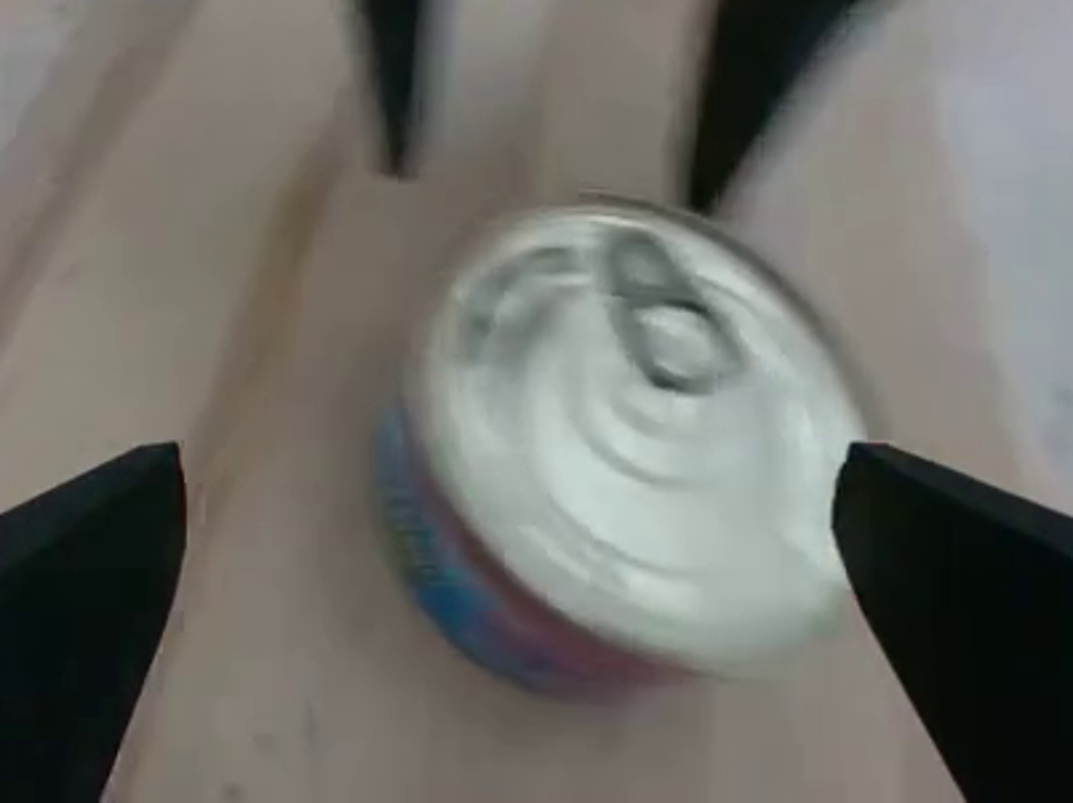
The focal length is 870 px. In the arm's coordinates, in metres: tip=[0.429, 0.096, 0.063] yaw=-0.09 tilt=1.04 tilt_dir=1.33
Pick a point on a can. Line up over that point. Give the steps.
Can: at (623, 425)
Where the gripper would land: (469, 529)
Error right in the image ≈ 0.024 m
Error up in the image ≈ 0.019 m
Image right, in the arm's axes = (cos(yaw), sin(yaw)) = (cos(-0.09), sin(-0.09)) = (0.996, -0.090)
Image up, in the arm's axes = (-sin(yaw), cos(yaw)) = (0.090, 0.996)
Move = error right × image right + error up × image up = 0.024 × (0.996, -0.090) + 0.019 × (0.090, 0.996) = (0.026, 0.017) m
New position = tip + move = (0.429, 0.096) + (0.026, 0.017) = (0.455, 0.113) m
Length of the move = √(0.026² + 0.017²) = 0.031 m
Lined up already (within 0.02 m)? 0.031 ≥ 0.02, so no
